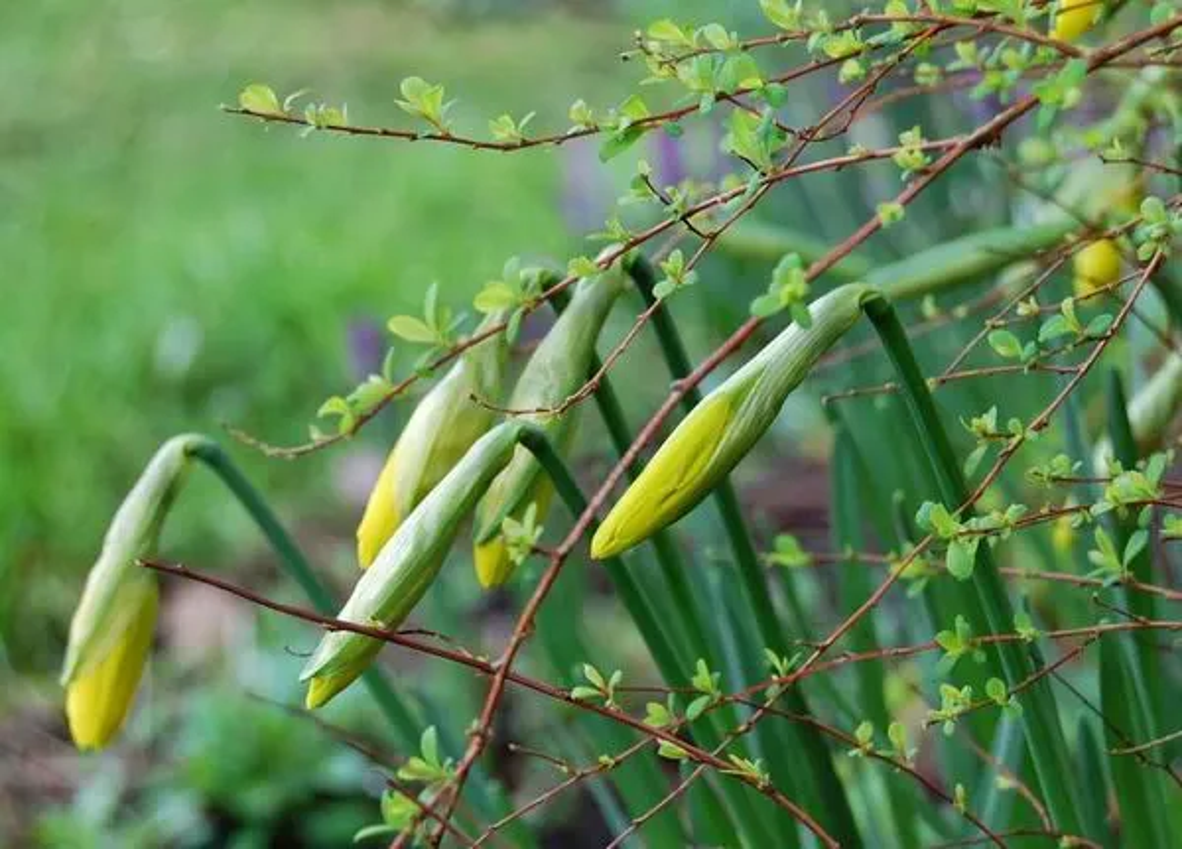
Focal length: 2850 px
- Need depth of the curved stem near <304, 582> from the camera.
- 0.595 m.
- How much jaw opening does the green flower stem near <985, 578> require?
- Best guess: 0.007 m.
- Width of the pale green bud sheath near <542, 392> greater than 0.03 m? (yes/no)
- No.
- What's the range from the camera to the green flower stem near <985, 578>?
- Its depth is about 0.510 m.
